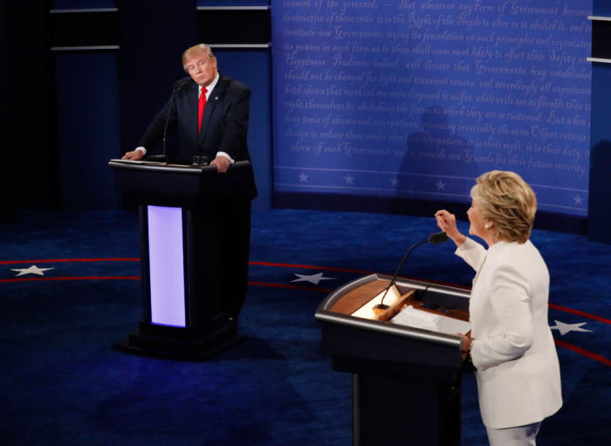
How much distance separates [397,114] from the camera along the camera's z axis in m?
9.98

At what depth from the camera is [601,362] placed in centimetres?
570

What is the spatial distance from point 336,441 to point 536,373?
181 cm

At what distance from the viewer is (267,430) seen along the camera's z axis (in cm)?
475

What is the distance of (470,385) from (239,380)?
1293 mm

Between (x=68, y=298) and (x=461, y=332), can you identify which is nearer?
(x=461, y=332)

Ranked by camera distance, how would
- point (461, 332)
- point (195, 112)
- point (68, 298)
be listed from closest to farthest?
point (461, 332) < point (195, 112) < point (68, 298)

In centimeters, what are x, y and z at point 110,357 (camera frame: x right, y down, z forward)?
(-119, 82, 586)

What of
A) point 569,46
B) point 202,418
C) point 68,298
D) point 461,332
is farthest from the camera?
point 569,46

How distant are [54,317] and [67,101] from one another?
413 centimetres

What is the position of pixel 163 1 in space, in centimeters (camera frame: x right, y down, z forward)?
(-146, -228, 994)

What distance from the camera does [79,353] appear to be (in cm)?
593

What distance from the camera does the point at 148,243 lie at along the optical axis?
5.84 metres

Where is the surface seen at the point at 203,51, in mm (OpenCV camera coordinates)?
(-619, -1041, 5875)

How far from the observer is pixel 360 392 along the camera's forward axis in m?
3.38

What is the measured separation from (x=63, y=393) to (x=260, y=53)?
18.0ft

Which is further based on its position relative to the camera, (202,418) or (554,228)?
(554,228)

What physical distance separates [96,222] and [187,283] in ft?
14.4

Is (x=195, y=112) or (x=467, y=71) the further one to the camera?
(x=467, y=71)

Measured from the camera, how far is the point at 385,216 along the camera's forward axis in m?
10.1

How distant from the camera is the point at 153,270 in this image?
5855 mm

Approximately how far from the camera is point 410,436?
3326 millimetres

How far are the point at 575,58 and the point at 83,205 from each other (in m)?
5.31
